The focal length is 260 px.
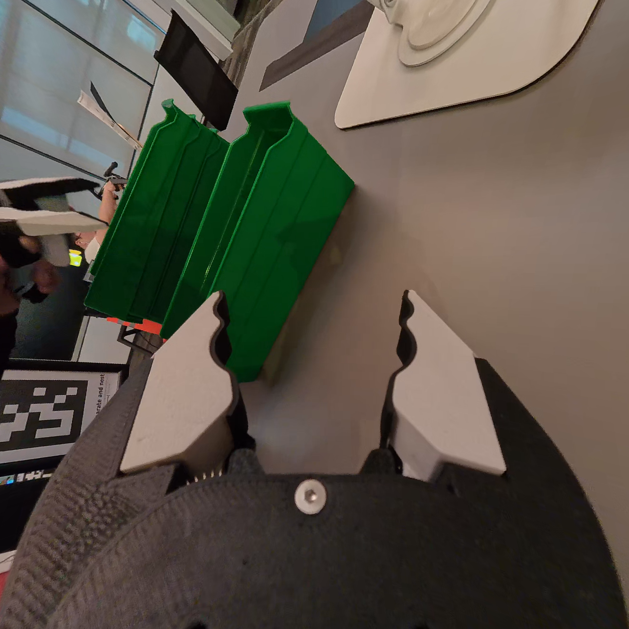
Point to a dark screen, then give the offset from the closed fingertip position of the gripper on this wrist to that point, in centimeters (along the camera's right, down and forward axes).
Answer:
(197, 71), offset (-56.7, -116.3, 112.8)

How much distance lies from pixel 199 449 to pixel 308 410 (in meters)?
0.21

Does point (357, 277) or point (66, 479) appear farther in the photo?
point (357, 277)

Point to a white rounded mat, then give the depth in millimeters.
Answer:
(425,85), 232 millimeters

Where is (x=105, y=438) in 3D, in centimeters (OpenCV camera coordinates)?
(-4.9, 2.9, 6.2)

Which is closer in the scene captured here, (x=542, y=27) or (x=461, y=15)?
(x=542, y=27)

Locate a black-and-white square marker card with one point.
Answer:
(41, 413)

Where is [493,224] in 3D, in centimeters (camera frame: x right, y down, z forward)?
(11.9, -6.0, 17.6)

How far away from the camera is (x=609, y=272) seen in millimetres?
133

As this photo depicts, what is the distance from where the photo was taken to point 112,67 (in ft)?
11.94

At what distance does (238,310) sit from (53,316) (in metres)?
3.92

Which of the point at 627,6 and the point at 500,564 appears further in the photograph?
the point at 627,6

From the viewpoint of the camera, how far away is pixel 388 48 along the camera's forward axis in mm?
276

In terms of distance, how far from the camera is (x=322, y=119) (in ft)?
1.14

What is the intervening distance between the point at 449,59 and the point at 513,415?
0.29 meters

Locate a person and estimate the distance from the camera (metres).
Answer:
(46,278), 0.322 metres

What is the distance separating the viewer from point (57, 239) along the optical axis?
270mm

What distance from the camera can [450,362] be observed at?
8.6cm

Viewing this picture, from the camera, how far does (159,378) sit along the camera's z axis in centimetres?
7.9

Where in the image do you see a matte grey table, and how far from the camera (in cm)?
[476,272], 17.8 cm

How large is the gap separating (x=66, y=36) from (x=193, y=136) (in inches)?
210.58

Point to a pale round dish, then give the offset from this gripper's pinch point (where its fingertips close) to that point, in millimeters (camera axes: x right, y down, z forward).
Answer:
(439, 30), offset (105, -226, 71)

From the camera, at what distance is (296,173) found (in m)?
0.23
